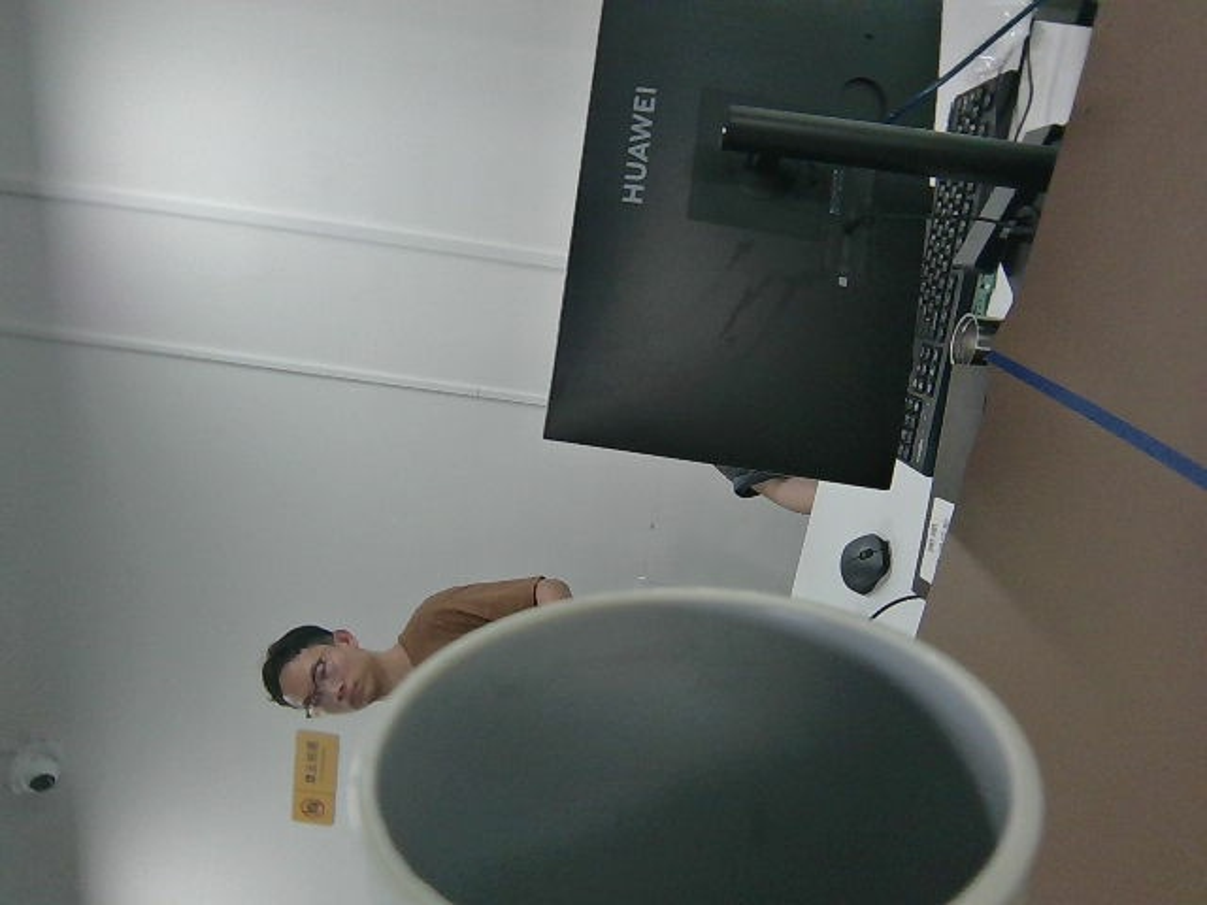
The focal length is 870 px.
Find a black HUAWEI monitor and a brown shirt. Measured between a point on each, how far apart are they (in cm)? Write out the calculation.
Black HUAWEI monitor: at (757, 246), depth ≈ 77.1 cm
Brown shirt: at (423, 640), depth ≈ 204.4 cm
Offset in the image plane ≈ 84.1 cm
Depth offset = 204.4 − 77.1 = 127.3 cm
Straight-line distance = √(offset in the image plane² + depth offset²) = √(84.1² + 127.3²) = 152.6 cm
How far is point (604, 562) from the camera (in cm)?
283.1
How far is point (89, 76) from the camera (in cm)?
239.3
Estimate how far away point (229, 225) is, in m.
2.513
